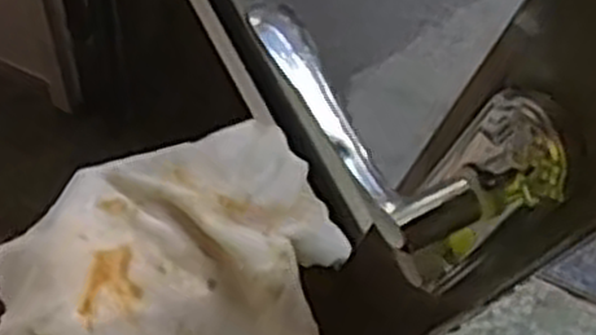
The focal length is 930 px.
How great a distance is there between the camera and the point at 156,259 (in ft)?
1.650

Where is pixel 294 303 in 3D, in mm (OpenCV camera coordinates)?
(-3, 75, 523)

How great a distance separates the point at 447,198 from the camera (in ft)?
1.044

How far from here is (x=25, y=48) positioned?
1485mm

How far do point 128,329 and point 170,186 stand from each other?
82 millimetres

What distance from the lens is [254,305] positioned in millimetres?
521

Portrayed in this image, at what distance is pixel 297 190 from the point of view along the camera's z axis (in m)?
0.550

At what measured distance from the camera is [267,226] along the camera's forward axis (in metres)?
0.533

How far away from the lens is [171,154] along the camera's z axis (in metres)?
0.540

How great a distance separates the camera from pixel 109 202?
50.8cm

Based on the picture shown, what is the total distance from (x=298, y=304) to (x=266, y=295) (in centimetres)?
2.0

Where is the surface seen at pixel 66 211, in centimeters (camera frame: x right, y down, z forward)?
(-12.7, 2.4, 50.0)

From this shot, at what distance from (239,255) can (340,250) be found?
0.078 m

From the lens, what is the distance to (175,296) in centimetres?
50.3

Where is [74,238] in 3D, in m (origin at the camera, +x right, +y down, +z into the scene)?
(-0.118, 0.038, 0.486)

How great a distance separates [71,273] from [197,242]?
3.02 inches
